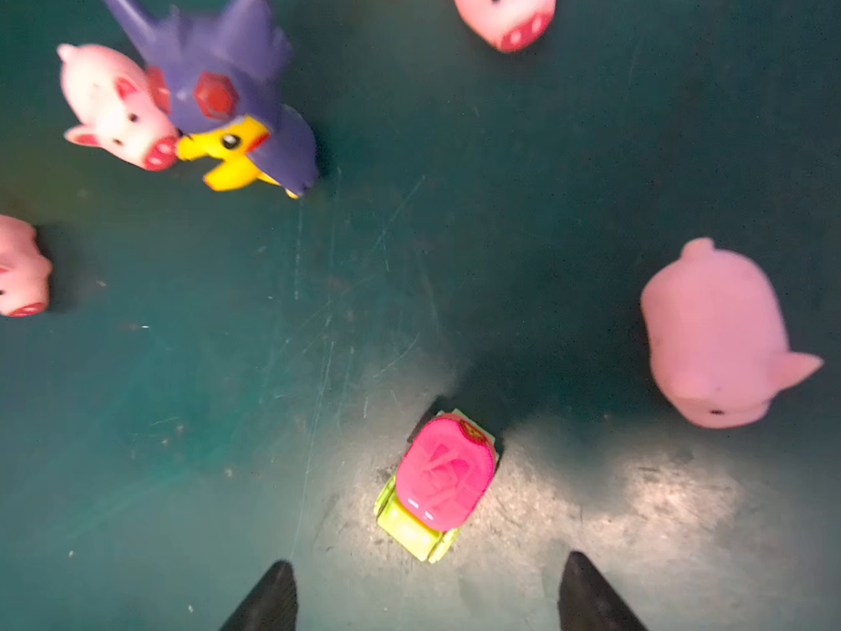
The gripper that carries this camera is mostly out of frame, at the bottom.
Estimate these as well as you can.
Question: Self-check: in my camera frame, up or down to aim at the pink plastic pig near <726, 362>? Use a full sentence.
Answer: From the wrist cam's viewpoint, getting the tool on the pink plastic pig near <726, 362> means going up.

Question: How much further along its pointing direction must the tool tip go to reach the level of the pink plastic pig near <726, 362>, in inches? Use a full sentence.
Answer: The forward distance from the fingertips along the approach axis to the pink plastic pig near <726, 362> is 1.3 inches.

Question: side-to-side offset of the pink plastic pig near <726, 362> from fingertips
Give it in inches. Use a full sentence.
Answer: The left/right gap between the gripper fingers and the pink plastic pig near <726, 362> measures 3.1 inches to the right.

